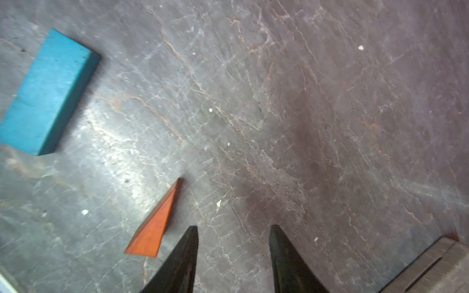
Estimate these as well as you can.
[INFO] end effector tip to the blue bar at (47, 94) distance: 170 millimeters
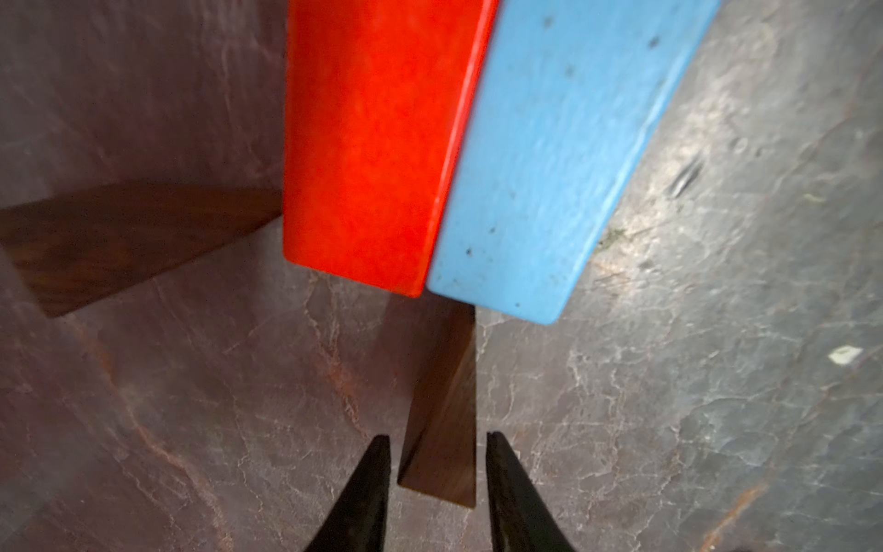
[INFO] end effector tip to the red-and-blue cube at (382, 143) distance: 84 millimeters
